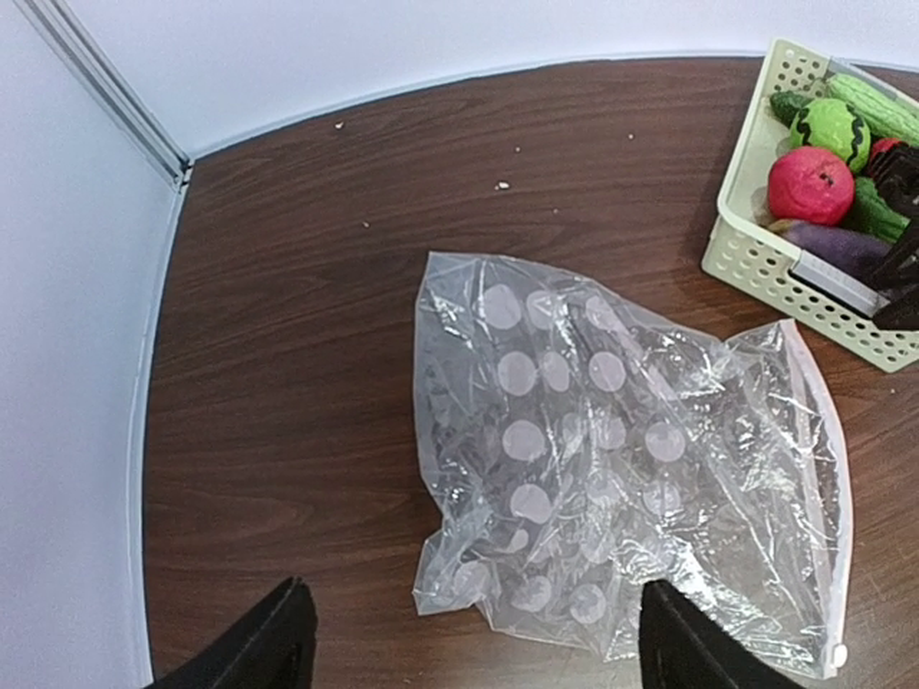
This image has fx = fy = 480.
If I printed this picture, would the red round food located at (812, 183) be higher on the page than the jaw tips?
Yes.
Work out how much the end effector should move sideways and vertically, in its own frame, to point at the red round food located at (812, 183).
Right 26.1 cm / up 9.0 cm.
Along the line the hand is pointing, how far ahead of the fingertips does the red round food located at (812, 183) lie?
26.4 cm.
